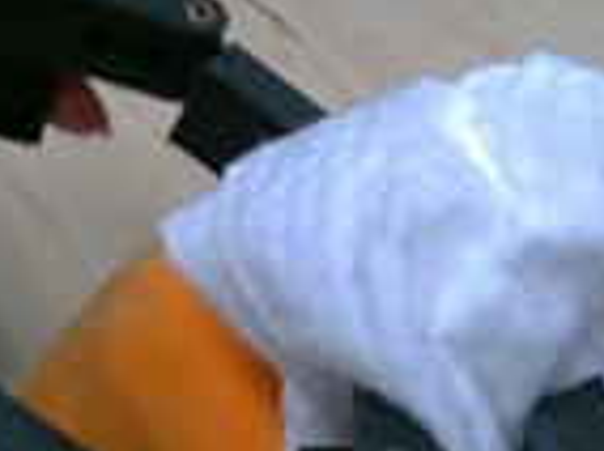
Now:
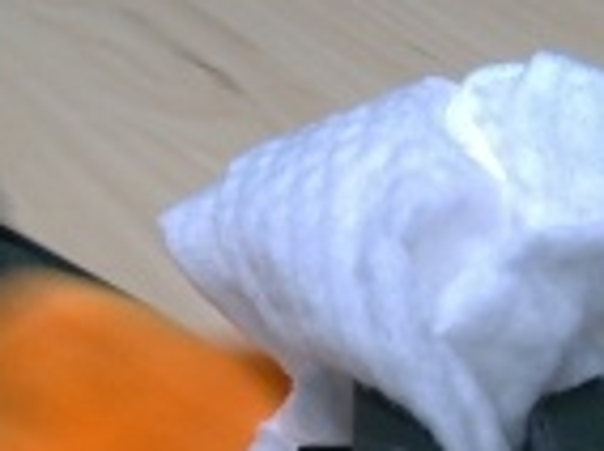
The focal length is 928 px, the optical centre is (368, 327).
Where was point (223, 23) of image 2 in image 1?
out of view
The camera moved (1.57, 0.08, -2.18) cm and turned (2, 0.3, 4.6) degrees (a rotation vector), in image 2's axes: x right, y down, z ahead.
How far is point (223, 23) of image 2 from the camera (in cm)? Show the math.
Match in image 1: out of view, so can't triangulate
Depth ≈ 42.6 cm
